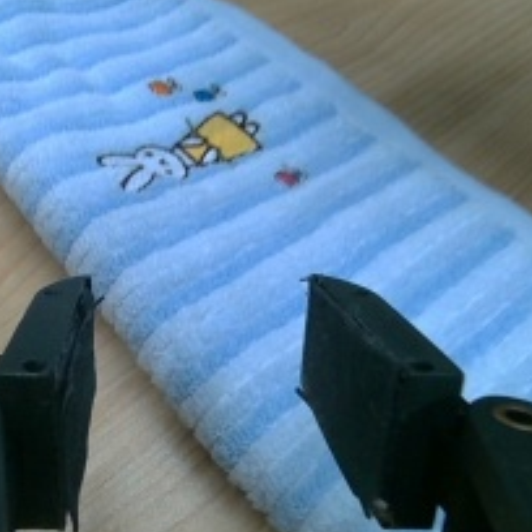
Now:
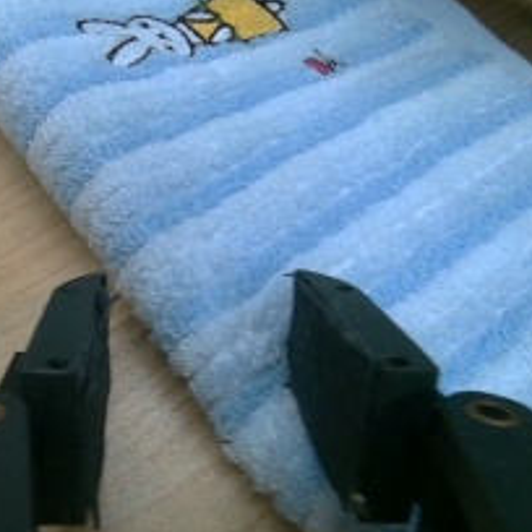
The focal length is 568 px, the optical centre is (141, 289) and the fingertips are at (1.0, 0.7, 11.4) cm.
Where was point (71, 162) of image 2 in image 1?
[99, 271]
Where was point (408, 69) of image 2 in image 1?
[356, 178]
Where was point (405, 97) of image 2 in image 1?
[353, 203]
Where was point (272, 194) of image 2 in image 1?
[250, 287]
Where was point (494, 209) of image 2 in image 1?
[421, 291]
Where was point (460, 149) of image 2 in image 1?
[394, 244]
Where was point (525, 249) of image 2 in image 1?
[445, 321]
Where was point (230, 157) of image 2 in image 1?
[218, 259]
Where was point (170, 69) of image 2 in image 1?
[170, 190]
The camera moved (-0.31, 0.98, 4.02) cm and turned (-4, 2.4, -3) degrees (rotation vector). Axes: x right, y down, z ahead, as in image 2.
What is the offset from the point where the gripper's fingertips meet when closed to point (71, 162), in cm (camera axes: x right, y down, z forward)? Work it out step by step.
Same point in image 1: (99, 271)
Lens distortion: small
With the camera's turn undone = (99, 271) rotated by (4, -2.4, 3) degrees = (77, 228)
Disparity in y = 228 − 162 = 66 px
Pixels from centre = 228 − 289 = -61 px
Depth = (focal length × move down − pixels from centre × move ahead) ÷ disparity = (568 × 0.98 − (-61) × 4.02) ÷ 66 = (556.64 − (-245.22)) ÷ 66 = 801.86 ÷ 66 = 12.1 cm
Right of the camera = (x − centre x) × depth ÷ focal length = (71 − 141) × 12.1 ÷ 568 = -1.5 cm
Down from the camera = (y − centre y) × depth ÷ focal length = (162 − 289) × 12.1 ÷ 568 = -2.7 cm
Offset = (right, down, depth) − fingertips = (-1.5, -2.7, 12.1) − (1.0, 0.7, 11.4) = (-2.5, -3.4, 0.7) cm
Between the fingers? no
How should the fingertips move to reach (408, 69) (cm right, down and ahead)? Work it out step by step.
Same point in image 1: (356, 178)
Lens distortion: small
With the camera's turn undone = (356, 178) rotated by (4, -2.4, 3) degrees = (339, 149)
Disparity in y = 149 − 69 = 80 px
Pixels from centre = 149 − 289 = -140 px
Depth = (focal length × move down − pixels from centre × move ahead) ÷ disparity = (568 × 0.98 − (-140) × 4.02) ÷ 80 = (556.64 − (-562.8)) ÷ 80 = 1119.44 ÷ 80 = 14.0 cm
Right of the camera = (x − centre x) × depth ÷ focal length = (408 − 141) × 14.0 ÷ 568 = 6.6 cm
Down from the camera = (y − centre y) × depth ÷ focal length = (69 − 289) × 14.0 ÷ 568 = -5.4 cm
Offset = (right, down, depth) − fingertips = (6.6, -5.4, 14.0) − (1.0, 0.7, 11.4) = (5.6, -6.1, 2.6) cm
Between the fingers? no
